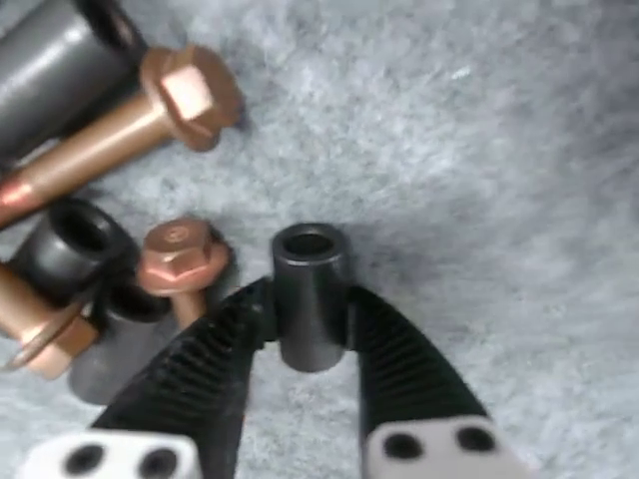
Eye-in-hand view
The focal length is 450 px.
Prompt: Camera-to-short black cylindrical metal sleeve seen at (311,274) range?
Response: 104 millimetres.

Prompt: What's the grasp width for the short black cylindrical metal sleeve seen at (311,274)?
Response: It's about 18 millimetres across.

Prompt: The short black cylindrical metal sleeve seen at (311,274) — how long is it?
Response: Approximately 40 millimetres.

